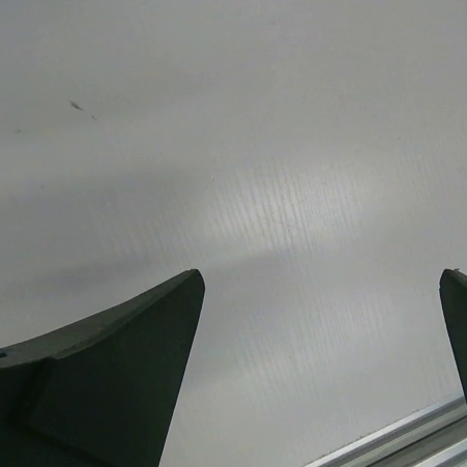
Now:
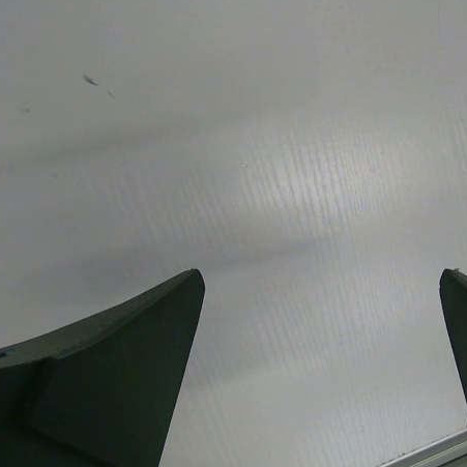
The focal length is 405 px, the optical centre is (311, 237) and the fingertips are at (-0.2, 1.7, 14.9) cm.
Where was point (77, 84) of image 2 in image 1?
[63, 108]
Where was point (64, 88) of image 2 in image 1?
[52, 112]
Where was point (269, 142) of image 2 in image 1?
[233, 158]
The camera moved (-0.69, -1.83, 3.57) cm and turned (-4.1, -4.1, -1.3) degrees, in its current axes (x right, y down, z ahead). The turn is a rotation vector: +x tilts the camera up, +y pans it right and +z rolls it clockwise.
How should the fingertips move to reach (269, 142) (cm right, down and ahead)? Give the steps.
Match in image 1: (233, 158)
Lens distortion: small
Without the rotation = (233, 158) rotated by (4.1, 4.1, 1.3) degrees = (264, 127)
Parallax in y = 127 − 142 = -15 px
Pixels from centre = 127 − 237 = -110 px
Depth = (focal length × move down − pixels from centre × move ahead) / parallax = (405 × (-1.83) − (-110) × 3.57) / (-15) = (-741.15 − (-392.7)) / (-15) = -348.45 / (-15) = 23.2 cm
Right of the camera = (x − centre x) × depth / focal length = (269 − 311) × 23.2 / 405 = -2.4 cm
Down from the camera = (y − centre y) × depth / focal length = (142 − 237) × 23.2 / 405 = -5.4 cm
Offset = (right, down, depth) − fingertips = (-2.4, -5.4, 23.2) − (-0.2, 1.7, 14.9) = (-2.2, -7.1, 8.3) cm
Would the fingertips close on that exact spot? no
